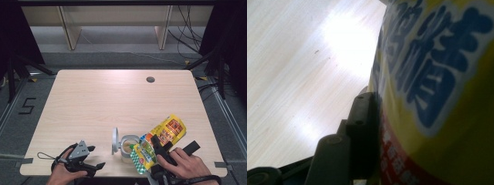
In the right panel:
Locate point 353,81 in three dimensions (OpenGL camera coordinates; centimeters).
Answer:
(-2.1, 1.4, -25.1)

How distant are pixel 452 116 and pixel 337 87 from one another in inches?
8.13

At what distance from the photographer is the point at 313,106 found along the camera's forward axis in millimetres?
241

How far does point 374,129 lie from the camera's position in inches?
3.60

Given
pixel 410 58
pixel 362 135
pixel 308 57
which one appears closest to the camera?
pixel 410 58

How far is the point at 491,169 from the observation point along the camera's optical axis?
4.8 cm

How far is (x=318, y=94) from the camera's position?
0.237 metres

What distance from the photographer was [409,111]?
2.41 inches

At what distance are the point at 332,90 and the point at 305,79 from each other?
35 mm

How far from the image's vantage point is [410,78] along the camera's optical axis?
63mm

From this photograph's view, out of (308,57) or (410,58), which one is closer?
(410,58)

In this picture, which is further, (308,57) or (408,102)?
(308,57)

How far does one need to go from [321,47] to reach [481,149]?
7.74 inches

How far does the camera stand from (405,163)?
0.199 feet

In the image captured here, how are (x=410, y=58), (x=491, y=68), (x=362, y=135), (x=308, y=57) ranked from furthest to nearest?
(x=308, y=57), (x=362, y=135), (x=410, y=58), (x=491, y=68)

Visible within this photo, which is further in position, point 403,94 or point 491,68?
point 403,94

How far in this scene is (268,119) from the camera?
0.759 ft

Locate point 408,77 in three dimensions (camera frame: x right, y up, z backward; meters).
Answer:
(0.013, 0.005, -0.064)

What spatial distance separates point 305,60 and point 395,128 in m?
0.175

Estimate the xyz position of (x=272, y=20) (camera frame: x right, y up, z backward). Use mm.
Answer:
(-94, 69, -194)

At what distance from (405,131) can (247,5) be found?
7.17 inches

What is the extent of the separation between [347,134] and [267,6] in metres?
0.160

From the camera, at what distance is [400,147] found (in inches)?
2.49
